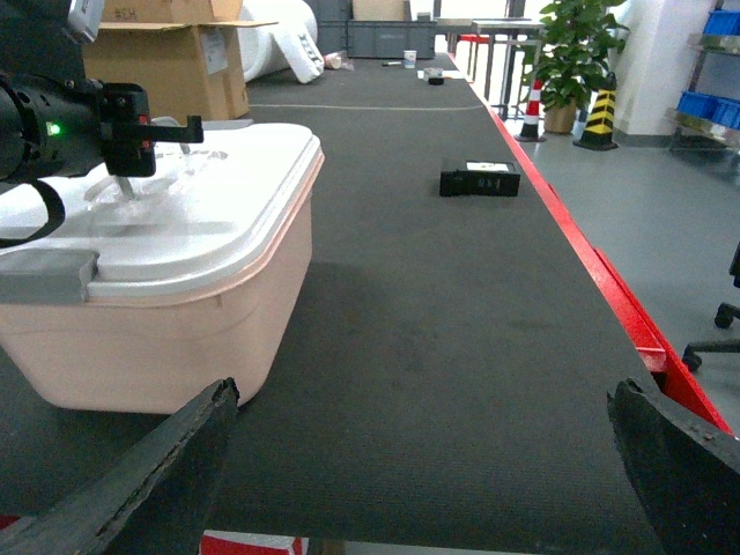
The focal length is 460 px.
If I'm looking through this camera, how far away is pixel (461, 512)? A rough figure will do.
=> roughly 13 inches
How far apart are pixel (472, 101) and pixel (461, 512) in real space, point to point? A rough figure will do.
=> roughly 61 inches
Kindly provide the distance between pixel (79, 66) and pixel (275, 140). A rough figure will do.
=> roughly 9 inches
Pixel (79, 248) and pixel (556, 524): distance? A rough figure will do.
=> roughly 14 inches
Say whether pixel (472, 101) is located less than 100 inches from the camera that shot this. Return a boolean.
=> true
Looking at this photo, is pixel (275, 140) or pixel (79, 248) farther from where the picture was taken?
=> pixel (275, 140)
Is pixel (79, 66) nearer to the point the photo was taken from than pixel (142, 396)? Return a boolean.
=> true
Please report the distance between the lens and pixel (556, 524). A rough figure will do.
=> roughly 13 inches
